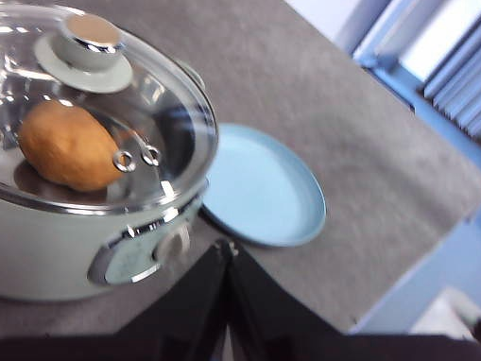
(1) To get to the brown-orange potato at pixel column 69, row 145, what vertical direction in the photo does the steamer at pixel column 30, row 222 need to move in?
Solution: Up.
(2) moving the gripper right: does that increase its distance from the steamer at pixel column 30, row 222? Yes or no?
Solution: Yes.
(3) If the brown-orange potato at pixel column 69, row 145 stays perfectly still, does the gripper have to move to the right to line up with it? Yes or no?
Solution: No.
